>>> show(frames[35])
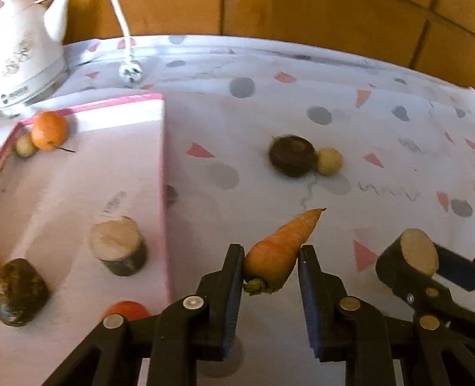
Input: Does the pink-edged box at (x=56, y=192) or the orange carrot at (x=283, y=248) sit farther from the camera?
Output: The pink-edged box.
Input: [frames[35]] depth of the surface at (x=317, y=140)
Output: Approximately 26.7 centimeters.
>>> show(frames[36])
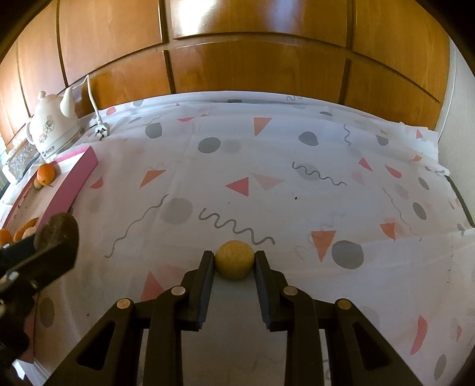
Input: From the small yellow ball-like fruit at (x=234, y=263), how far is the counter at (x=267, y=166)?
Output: Approximately 12.5 centimeters.
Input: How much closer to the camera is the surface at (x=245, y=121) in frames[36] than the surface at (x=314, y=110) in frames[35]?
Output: 7.0 centimeters.
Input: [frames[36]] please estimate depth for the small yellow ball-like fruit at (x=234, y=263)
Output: Approximately 10.9 centimeters.
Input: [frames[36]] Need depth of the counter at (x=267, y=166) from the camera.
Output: Approximately 19.8 centimeters.
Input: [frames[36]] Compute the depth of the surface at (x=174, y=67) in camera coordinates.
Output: Approximately 29.7 centimeters.
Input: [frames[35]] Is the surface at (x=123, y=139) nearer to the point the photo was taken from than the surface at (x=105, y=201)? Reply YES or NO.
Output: NO.
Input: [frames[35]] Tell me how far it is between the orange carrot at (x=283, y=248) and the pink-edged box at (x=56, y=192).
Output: Approximately 19.7 centimeters.
